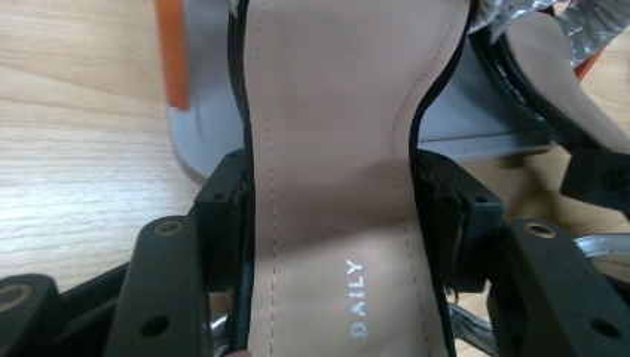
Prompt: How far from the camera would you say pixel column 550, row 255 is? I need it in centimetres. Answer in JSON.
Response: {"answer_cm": 6.3}

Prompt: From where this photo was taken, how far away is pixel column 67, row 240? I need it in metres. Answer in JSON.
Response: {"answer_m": 0.103}

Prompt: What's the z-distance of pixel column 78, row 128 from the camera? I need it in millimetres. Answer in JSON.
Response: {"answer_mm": 112}

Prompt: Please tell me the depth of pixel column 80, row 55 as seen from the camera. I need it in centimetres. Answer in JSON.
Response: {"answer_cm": 11.9}

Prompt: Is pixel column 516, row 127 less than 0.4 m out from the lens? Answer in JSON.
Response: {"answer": true}

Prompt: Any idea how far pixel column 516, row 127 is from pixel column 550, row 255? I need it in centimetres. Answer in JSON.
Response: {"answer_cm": 15.1}

